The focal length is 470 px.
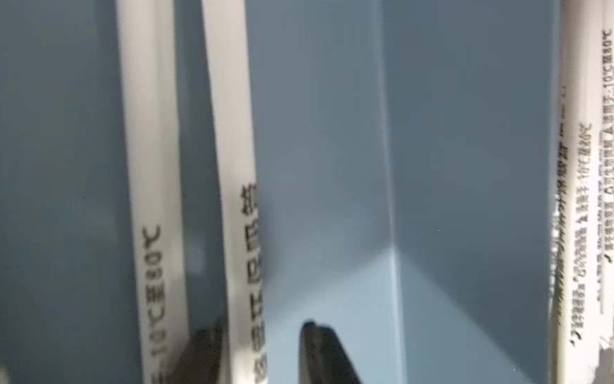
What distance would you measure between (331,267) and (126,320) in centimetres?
5.3

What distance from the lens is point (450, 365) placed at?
0.144 m

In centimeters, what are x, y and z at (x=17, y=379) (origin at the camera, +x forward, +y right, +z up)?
(8.0, -4.9, -2.9)

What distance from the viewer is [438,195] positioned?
0.124m

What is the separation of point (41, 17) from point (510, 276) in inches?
4.37

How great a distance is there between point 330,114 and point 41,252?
0.067 m

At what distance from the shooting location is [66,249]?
79mm

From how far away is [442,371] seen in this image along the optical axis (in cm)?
14.6

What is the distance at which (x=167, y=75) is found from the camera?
79 mm

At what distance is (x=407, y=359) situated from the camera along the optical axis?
15.4 centimetres

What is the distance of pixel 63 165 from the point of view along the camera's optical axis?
75mm

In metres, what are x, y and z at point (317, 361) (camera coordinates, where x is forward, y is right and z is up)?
(0.089, 0.001, -0.026)

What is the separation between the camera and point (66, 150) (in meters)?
0.074

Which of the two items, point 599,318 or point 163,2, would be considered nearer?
point 163,2

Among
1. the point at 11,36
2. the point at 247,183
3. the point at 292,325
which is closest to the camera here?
the point at 11,36

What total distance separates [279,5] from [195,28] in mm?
21

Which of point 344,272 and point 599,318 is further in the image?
point 599,318

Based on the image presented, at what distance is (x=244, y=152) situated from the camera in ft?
0.306

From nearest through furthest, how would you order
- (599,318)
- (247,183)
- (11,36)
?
(11,36)
(247,183)
(599,318)

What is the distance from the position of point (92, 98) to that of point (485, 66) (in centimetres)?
8.0

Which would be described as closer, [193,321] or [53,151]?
[53,151]

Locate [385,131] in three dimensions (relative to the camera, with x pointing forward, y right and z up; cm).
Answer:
(12.6, 2.0, 1.6)

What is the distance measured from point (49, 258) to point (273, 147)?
1.90 inches
